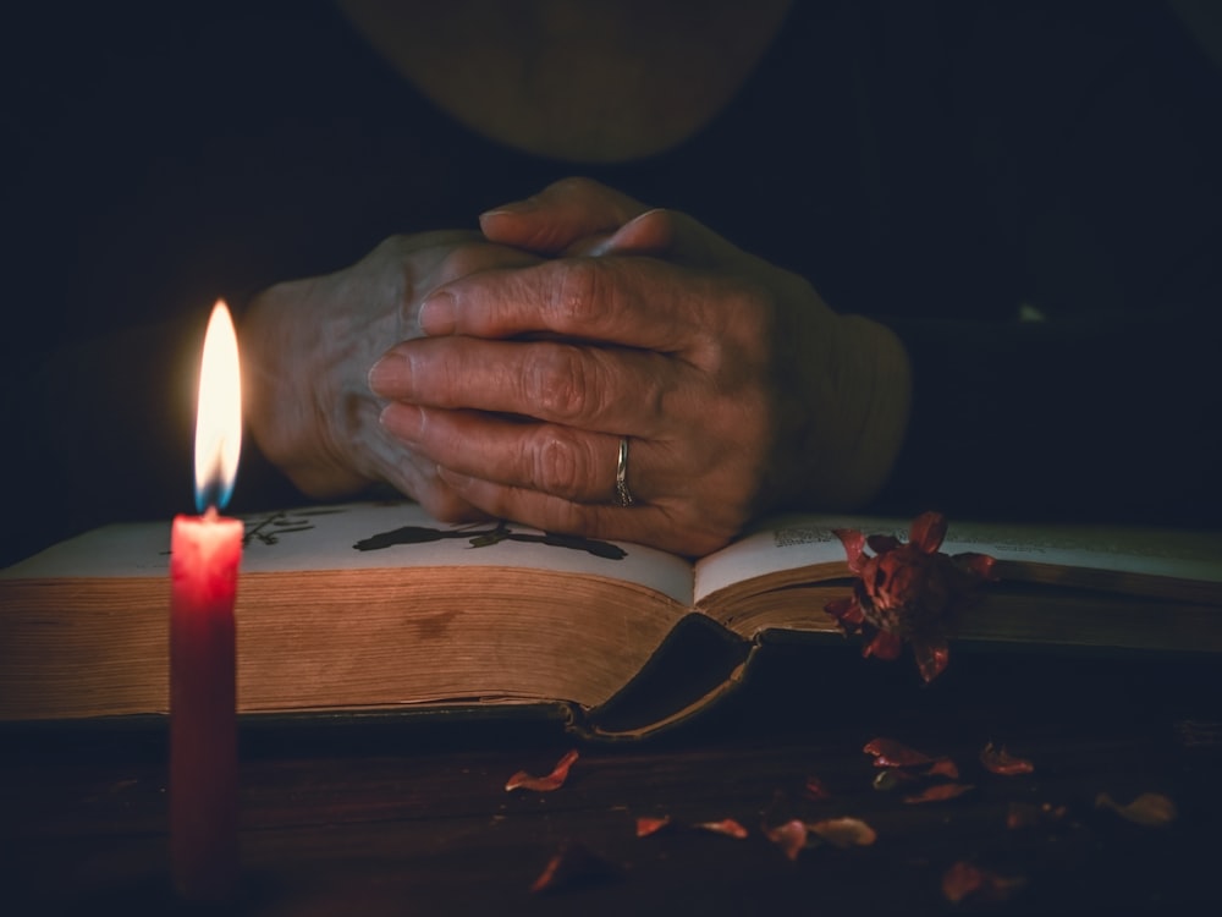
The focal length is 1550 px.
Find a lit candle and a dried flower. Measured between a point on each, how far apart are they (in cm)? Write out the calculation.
Lit candle: pixel (204, 640), depth ~ 32.6 cm
Dried flower: pixel (907, 592), depth ~ 40.9 cm
Offset across the image ~ 16.3 cm
Depth offset = 40.9 - 32.6 = 8.3 cm
Straight-line distance = sqrt(offset across the image**2 + depth offset**2) = sqrt(16.3**2 + 8.3**2) = 18.3 cm
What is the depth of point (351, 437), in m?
0.578
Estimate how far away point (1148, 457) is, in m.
0.566
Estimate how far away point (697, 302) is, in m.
0.483
